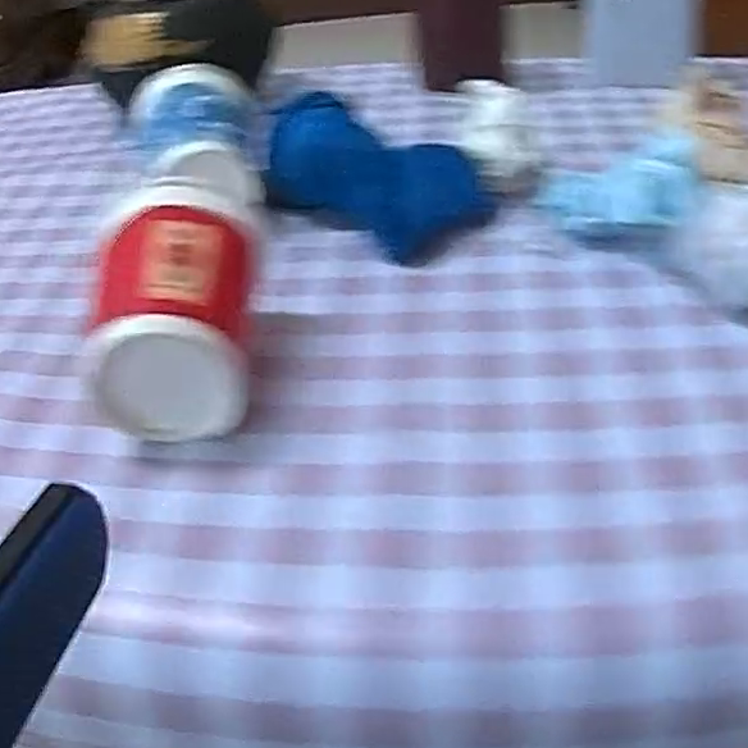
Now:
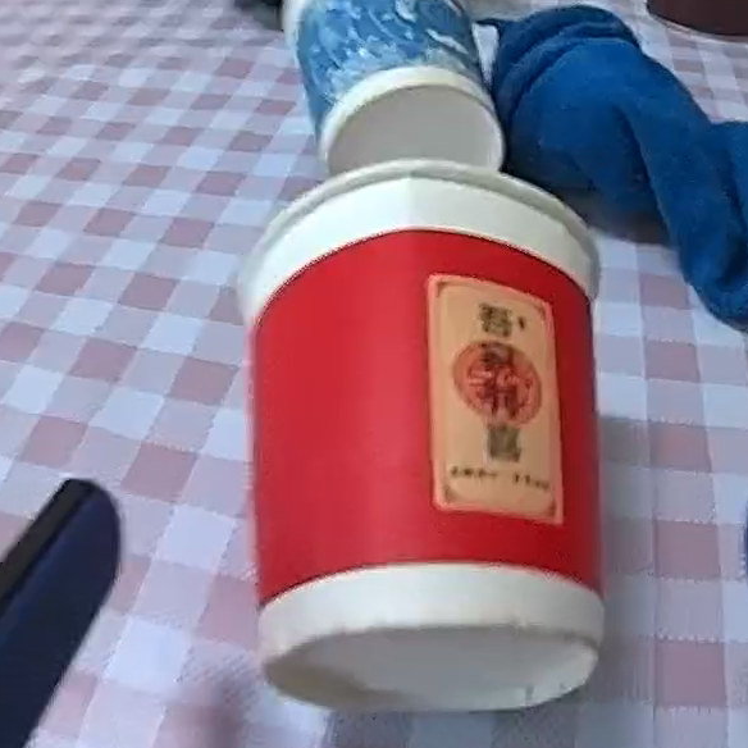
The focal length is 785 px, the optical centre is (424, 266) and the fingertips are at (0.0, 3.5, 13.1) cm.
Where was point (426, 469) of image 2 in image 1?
[143, 286]
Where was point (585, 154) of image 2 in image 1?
[301, 177]
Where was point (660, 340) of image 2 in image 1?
[343, 277]
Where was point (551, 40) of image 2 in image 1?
[292, 115]
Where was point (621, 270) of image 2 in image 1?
[328, 245]
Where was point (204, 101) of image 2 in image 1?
[96, 189]
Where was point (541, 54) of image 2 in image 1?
[281, 124]
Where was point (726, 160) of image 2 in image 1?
[397, 168]
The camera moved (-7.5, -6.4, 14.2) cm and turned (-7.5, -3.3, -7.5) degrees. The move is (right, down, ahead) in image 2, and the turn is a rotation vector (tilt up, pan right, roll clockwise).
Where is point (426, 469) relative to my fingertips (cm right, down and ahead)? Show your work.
In image 1: (143, 286)
Lens distortion: small
Without the rotation = (143, 286) rotated by (7.5, 3.3, 7.5) degrees = (197, 150)
Disparity in y = 150 - 469 = -319 px
Pixels from centre = 150 - 266 = -116 px
Depth = (focal length · move down - pixels from centre · move ahead) / disparity = (785 · (-6.4) - (-116) · 14.2) / (-319) = (-5024 - (-1647.2)) / (-319) = -3376.8 / (-319) = 10.6 cm
Right of the camera = (x - centre x) · depth / focal length = (426 - 424) · 10.6 / 785 = 0.0 cm
Down from the camera = (y - centre y) · depth / focal length = (469 - 266) · 10.6 / 785 = 2.7 cm
Offset = (right, down, depth) - fingertips = (0.0, 2.7, 10.6) - (0.0, 3.5, 13.1) = (0.0, -0.8, -2.5) cm
Between the fingers? maybe
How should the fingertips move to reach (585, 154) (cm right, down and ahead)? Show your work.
In image 1: (301, 177)
Lens distortion: small
Without the rotation = (301, 177) rotated by (7.5, 3.3, 7.5) degrees = (364, 59)
Disparity in x = 364 - 585 = -221 px
Pixels from centre = 364 - 424 = -60 px
Depth = (focal length · move right - pixels from centre · move ahead) / disparity = (785 · (-7.5) - (-60) · 14.2) / (-221) = (-5887.5 - (-852)) / (-221) = -5035.5 / (-221) = 22.8 cm
Right of the camera = (x - centre x) · depth / focal length = (585 - 424) · 22.8 / 785 = 4.7 cm
Down from the camera = (y - centre y) · depth / focal length = (154 - 266) · 22.8 / 785 = -3.3 cm
Offset = (right, down, depth) - fingertips = (4.7, -3.3, 22.8) - (0.0, 3.5, 13.1) = (4.7, -6.8, 9.7) cm
Between the fingers? no
